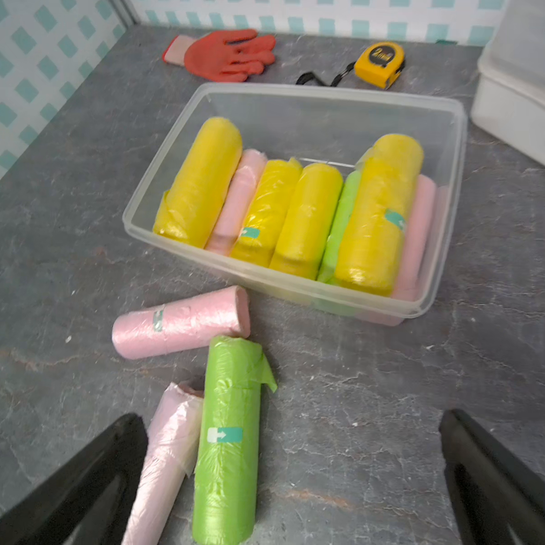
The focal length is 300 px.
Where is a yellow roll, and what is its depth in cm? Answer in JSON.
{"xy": [191, 203], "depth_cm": 30.0}
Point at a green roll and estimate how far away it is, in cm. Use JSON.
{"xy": [225, 494], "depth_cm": 23.5}
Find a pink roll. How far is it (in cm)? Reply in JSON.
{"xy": [176, 326], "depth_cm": 30.0}
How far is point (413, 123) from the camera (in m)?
0.30
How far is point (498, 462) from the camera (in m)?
0.07
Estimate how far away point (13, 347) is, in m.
0.39
